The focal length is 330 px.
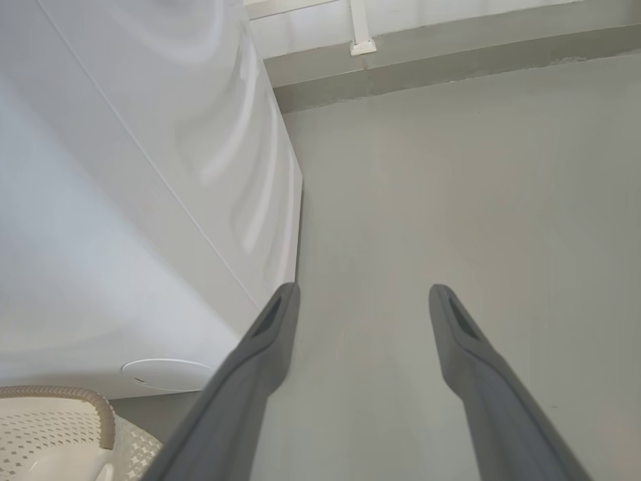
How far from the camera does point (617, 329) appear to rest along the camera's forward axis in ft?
1.225

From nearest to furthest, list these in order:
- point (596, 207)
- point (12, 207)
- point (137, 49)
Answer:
point (12, 207)
point (137, 49)
point (596, 207)

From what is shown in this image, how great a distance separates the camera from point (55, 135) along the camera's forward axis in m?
0.165

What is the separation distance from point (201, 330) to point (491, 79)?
3.160ft

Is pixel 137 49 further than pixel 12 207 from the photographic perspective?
Yes

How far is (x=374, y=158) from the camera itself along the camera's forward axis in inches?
29.16

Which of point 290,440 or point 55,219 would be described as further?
point 290,440

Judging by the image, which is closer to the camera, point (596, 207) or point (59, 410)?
point (59, 410)

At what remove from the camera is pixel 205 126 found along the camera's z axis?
0.313 meters

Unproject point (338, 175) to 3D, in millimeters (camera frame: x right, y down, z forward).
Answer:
(38, -141, 727)

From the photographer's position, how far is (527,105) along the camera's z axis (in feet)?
2.488

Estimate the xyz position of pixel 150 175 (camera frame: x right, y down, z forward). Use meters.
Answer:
(-0.108, -0.041, 0.225)

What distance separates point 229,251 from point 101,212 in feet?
0.430

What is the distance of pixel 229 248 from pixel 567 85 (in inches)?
36.37

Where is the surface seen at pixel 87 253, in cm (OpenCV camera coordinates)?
(-14.7, 0.9, 22.0)

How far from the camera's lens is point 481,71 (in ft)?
2.838

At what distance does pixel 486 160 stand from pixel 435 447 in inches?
21.58

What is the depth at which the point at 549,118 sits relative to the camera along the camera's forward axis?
703 mm

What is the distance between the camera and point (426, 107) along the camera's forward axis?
84.3cm

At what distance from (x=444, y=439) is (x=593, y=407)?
176 mm

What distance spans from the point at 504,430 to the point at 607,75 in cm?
109.8

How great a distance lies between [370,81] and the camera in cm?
91.4

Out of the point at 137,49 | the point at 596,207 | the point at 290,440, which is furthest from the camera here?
the point at 596,207
